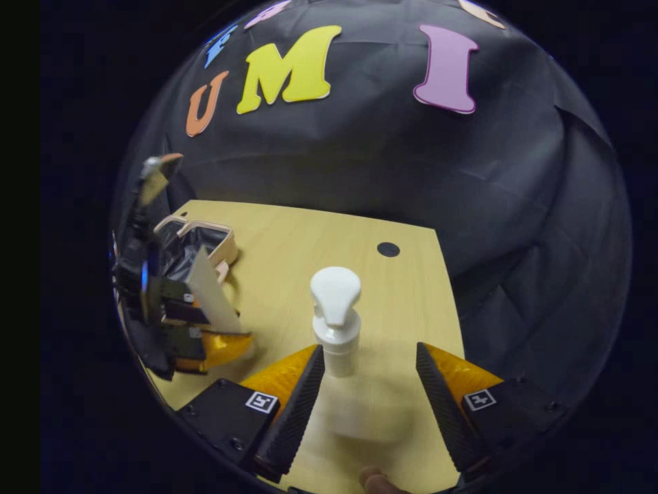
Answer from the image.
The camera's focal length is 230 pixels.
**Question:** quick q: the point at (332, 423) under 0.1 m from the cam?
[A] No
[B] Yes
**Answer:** A

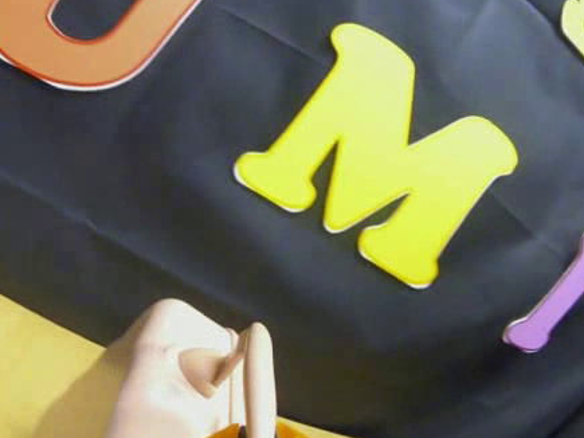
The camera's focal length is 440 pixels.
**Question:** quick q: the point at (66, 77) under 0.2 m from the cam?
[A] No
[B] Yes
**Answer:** A

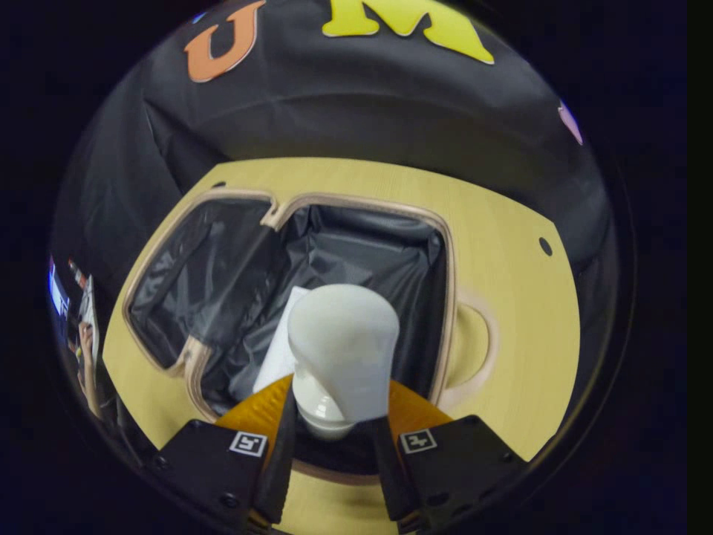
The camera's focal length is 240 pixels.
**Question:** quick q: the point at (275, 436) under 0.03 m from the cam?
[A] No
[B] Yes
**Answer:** A

